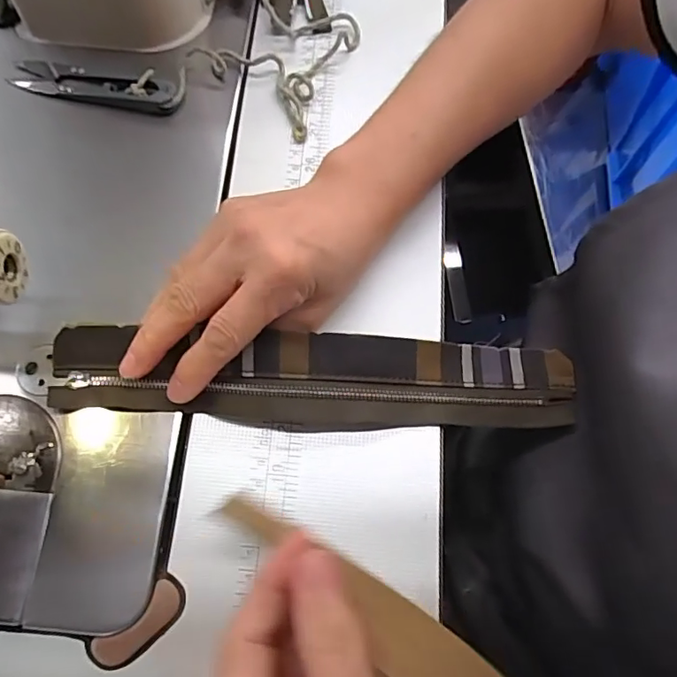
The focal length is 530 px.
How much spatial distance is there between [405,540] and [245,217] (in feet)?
0.519

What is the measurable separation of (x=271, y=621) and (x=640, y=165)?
0.631m

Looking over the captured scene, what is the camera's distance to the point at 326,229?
0.241 metres

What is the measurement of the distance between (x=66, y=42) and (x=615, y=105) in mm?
571

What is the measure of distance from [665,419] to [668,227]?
2.69 inches

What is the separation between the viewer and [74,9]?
0.325 metres

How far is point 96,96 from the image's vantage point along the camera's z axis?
0.318 m

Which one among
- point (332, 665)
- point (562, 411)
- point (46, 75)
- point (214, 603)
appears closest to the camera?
point (332, 665)

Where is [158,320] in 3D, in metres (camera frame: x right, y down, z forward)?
(-0.080, -0.007, 0.231)

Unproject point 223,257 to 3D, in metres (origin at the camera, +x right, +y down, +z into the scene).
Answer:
(-0.049, -0.033, 0.225)

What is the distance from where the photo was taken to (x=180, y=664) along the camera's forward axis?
0.656 ft

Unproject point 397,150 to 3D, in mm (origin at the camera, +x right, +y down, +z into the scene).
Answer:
(28, -89, 272)

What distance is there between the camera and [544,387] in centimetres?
27.0

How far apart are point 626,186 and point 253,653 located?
64.0 cm

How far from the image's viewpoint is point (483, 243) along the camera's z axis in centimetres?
131.3

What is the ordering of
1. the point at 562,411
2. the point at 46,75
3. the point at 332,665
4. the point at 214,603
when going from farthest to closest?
the point at 46,75 → the point at 562,411 → the point at 214,603 → the point at 332,665

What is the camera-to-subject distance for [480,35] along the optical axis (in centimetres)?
29.2

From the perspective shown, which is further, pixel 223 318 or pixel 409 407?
pixel 409 407

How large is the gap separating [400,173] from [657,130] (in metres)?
0.449

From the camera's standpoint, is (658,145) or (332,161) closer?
(332,161)

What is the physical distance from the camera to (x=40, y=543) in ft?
0.718

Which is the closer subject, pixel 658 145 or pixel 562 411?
pixel 562 411

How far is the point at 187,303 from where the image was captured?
0.748 ft
